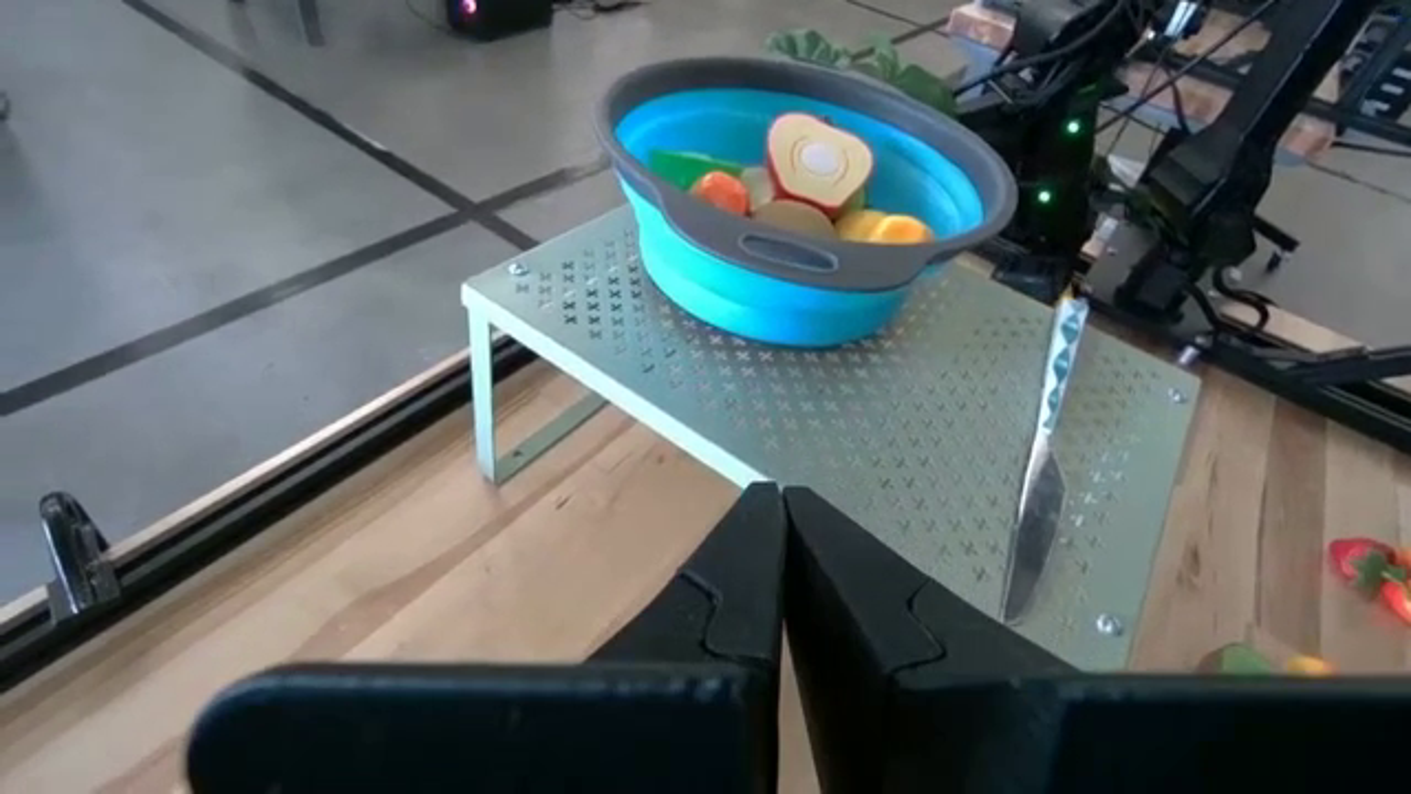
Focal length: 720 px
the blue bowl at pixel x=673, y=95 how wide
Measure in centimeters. 14.8 cm
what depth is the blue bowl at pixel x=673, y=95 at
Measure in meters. 0.375 m
